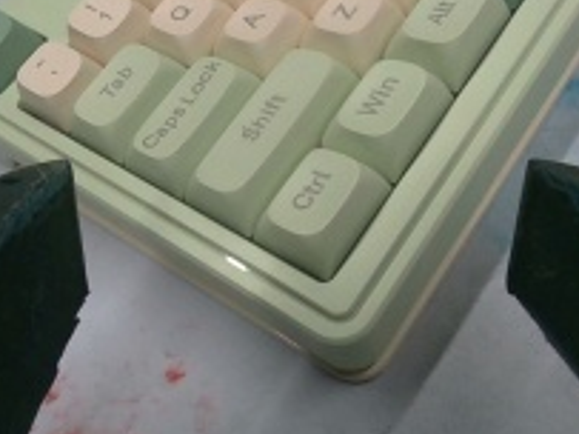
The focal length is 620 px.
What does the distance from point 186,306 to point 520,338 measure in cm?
7.3

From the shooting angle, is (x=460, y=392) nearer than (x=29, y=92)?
Yes

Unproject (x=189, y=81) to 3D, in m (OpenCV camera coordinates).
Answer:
(-0.022, -0.030, 0.137)

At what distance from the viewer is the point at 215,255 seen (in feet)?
0.41

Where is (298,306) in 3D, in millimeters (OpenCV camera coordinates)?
(1, 17, 115)

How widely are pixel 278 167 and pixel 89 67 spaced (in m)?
0.06

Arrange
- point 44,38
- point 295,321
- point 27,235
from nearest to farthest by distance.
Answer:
point 27,235 < point 295,321 < point 44,38

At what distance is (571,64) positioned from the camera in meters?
0.14

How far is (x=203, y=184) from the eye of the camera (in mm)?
122

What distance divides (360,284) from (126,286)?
6.7cm

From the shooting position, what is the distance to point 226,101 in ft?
0.43

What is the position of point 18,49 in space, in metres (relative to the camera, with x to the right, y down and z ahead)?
(-0.070, -0.043, 0.158)

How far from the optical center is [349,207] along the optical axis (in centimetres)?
11.4

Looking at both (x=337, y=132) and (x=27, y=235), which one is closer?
(x=27, y=235)

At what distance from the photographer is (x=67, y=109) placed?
0.14m

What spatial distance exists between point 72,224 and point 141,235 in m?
0.04

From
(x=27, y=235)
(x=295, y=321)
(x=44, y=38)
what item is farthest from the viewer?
(x=44, y=38)

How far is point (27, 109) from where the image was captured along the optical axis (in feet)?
0.50

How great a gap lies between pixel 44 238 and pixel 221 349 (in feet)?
0.19

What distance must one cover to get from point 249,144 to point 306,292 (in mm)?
32

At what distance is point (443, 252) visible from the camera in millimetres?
124

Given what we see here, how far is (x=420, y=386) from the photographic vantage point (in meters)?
0.12
